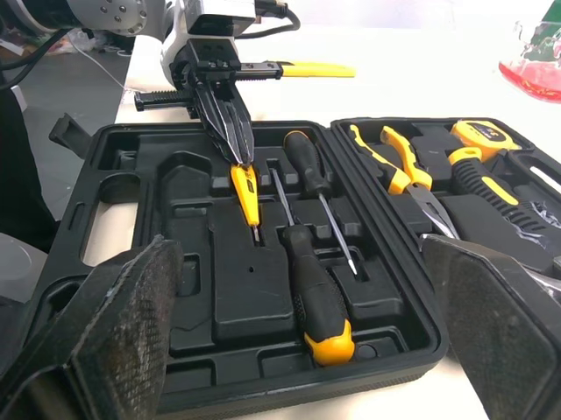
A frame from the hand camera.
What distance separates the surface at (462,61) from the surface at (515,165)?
41.6 cm.
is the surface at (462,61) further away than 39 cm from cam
Yes.
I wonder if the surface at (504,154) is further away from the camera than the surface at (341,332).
Yes.
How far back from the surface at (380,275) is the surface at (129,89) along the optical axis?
19.7 cm.
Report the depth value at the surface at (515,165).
29.0 cm.
